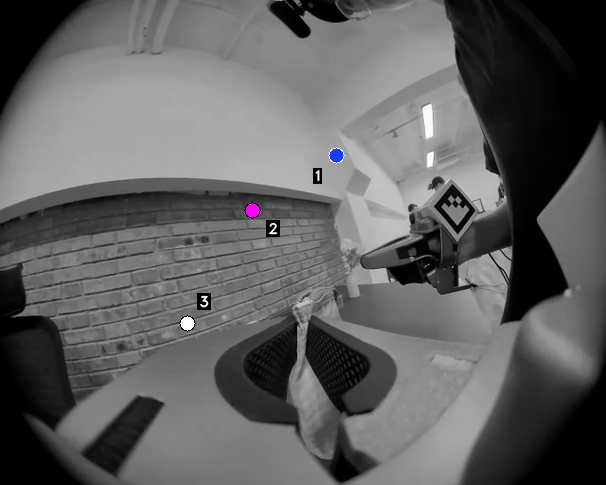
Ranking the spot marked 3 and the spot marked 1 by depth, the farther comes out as the spot marked 1.
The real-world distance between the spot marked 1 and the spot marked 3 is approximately 1558 mm.
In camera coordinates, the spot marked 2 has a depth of 775 mm.
